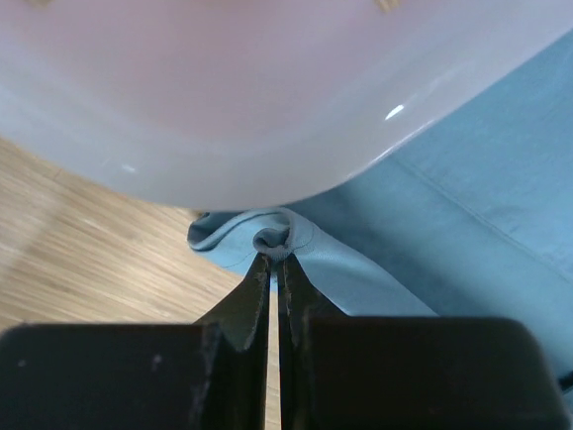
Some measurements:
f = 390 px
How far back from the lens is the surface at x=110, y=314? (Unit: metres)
0.266 m
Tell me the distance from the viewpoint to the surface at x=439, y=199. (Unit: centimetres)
21.5 cm
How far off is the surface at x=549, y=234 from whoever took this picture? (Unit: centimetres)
24.2 cm
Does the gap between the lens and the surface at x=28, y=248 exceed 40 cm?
no
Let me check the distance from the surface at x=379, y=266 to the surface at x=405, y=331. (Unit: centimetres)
22.2 cm
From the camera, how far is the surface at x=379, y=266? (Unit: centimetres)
24.9 cm
